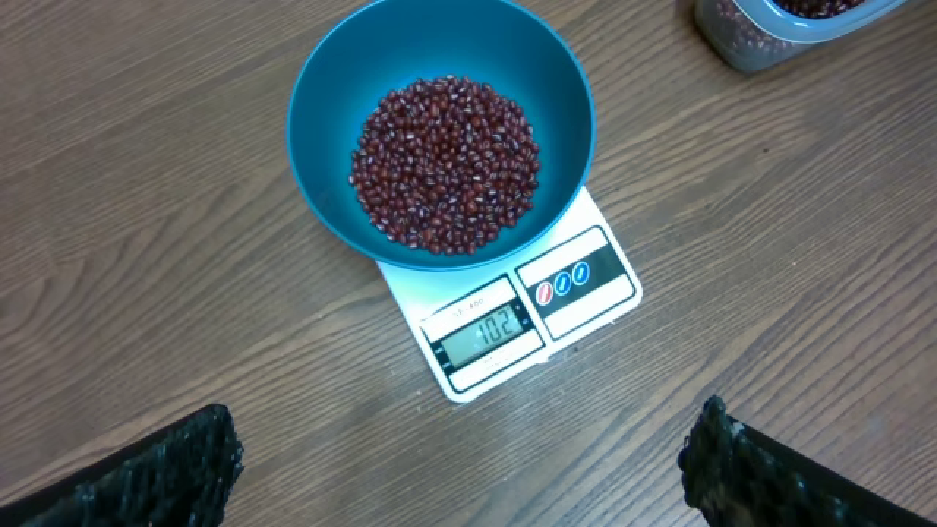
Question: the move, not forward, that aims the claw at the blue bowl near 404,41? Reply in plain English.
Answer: 0.041m to the left and 0.067m up in the gripper's own frame.

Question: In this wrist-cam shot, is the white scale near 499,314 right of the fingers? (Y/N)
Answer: Y

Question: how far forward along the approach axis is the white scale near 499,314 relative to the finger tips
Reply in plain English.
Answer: 0.201m.

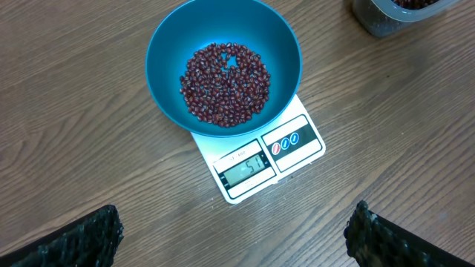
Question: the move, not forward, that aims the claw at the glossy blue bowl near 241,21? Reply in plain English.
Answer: 0.004m to the right and 0.066m up in the gripper's own frame.

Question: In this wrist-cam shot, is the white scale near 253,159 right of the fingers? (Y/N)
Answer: Y

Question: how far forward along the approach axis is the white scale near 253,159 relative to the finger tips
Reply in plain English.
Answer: 0.201m.

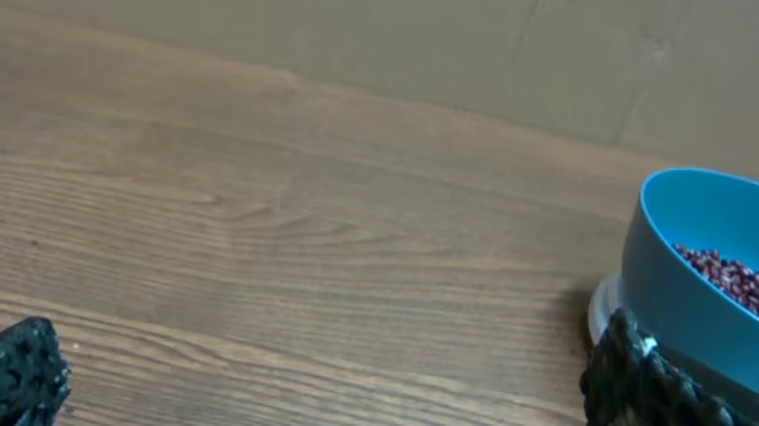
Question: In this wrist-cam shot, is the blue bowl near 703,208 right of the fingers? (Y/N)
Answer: Y

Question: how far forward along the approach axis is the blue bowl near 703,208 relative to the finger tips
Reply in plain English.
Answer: 0.244m.

